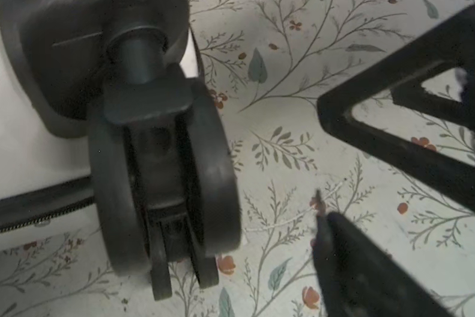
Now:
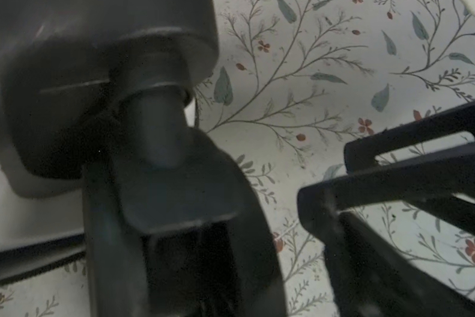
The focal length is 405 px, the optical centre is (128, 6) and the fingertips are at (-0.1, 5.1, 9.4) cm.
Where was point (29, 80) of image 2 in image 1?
[44, 38]
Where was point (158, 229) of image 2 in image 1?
[127, 121]
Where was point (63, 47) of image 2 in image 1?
[63, 8]
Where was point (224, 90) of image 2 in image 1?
[258, 70]
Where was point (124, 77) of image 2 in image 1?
[111, 28]
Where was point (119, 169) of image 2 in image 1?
[106, 90]
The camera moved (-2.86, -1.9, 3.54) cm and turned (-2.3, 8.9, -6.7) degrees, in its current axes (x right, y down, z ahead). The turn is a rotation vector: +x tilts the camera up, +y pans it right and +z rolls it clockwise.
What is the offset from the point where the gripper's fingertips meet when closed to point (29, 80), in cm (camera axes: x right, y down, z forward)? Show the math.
Same point in image 1: (44, 38)
Lens distortion: small
With the camera's turn undone = (44, 38) rotated by (2.3, -8.9, 6.7) degrees = (-26, 9)
Shift in y = 9 - 80 = -71 px
Pixels from centre = 9 - 6 = 3 px
Depth = (focal length * move down - pixels from centre * move ahead) / shift = (405 * (-1.9) - 3 * 3.54) / (-71) = (-769.5 - 10.62) / (-71) = -780.12 / (-71) = 11.0 cm
Right of the camera = (x - centre x) * depth / focal length = (29 - 128) * 11.0 / 405 = -2.7 cm
Down from the camera = (y - centre y) * depth / focal length = (80 - 6) * 11.0 / 405 = 2.0 cm
From the fingertips = (right, down, depth) - fingertips = (-2.7, 2.0, 11.0) - (-0.1, 5.1, 9.4) = (-2.6, -3.1, 1.6) cm
Is that point where the fingertips would close? no
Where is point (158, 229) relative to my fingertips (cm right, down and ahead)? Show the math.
Same point in image 1: (127, 121)
Lens distortion: small
With the camera's turn undone = (127, 121) rotated by (2.3, -8.9, 6.7) degrees = (51, 101)
Shift in y = 101 - 229 = -128 px
Pixels from centre = 101 - 6 = 95 px
Depth = (focal length * move down - pixels from centre * move ahead) / shift = (405 * (-1.9) - 95 * 3.54) / (-128) = (-769.5 - 336.3) / (-128) = -1105.8 / (-128) = 8.6 cm
Right of the camera: about 0.6 cm
Down from the camera: about 4.5 cm
From the fingertips = (right, down, depth) - fingertips = (0.6, 4.5, 8.6) - (-0.1, 5.1, 9.4) = (0.7, -0.6, -0.8) cm
Is that point where the fingertips would close? yes
